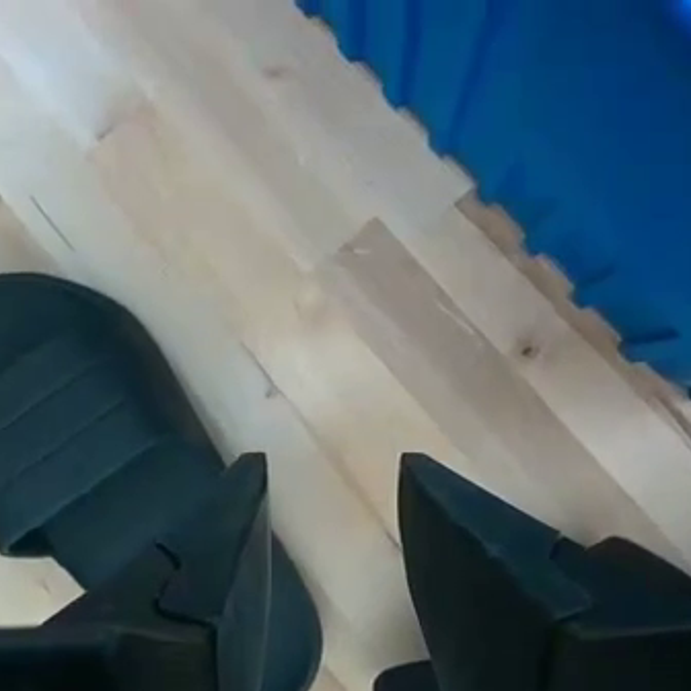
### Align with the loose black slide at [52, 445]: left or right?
left

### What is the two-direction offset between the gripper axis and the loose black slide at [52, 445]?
left: 0.104 m / down: 0.067 m

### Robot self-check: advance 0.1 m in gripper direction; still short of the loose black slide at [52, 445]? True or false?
true

